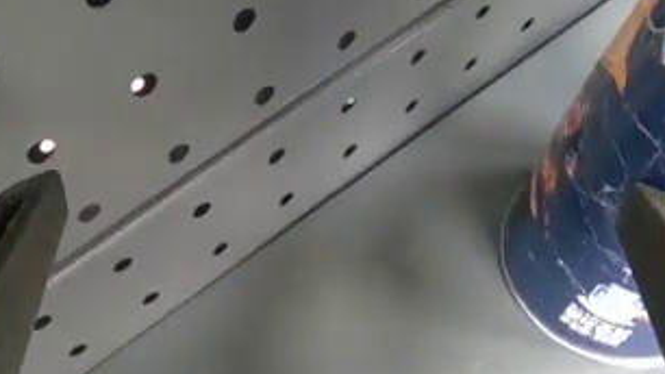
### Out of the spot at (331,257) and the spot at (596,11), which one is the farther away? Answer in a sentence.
Between the spot at (331,257) and the spot at (596,11), the more distant from the lens is the spot at (596,11).

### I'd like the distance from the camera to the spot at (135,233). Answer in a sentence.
In this image, the depth of the spot at (135,233) is roughly 174 mm.

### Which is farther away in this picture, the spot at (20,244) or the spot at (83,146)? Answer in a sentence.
Of the pair the spot at (20,244) and the spot at (83,146), the one farther out is the spot at (83,146).

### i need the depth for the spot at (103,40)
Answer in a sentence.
The distance from the camera to the spot at (103,40) comes out to 130 mm.

